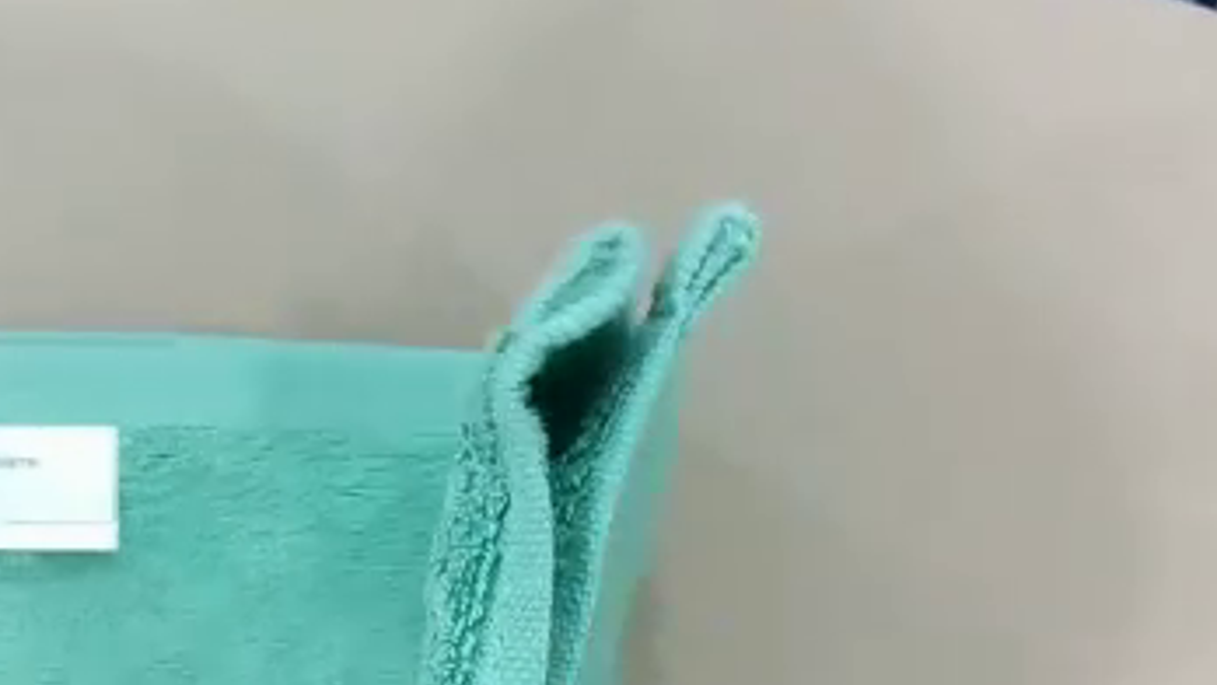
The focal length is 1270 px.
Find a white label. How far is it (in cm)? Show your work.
Position in the image: (47, 484)
Opposite edges: (47, 428), (47, 550)
Size in pixels = 550 - 428 = 122 px
True size ≈ 2.9 cm
Depth = focal length × true size / size in pixels = 1270 × 2.9 / 122 = 30.2 cm
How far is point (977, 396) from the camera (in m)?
0.31
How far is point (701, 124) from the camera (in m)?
0.31
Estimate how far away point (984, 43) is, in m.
0.32
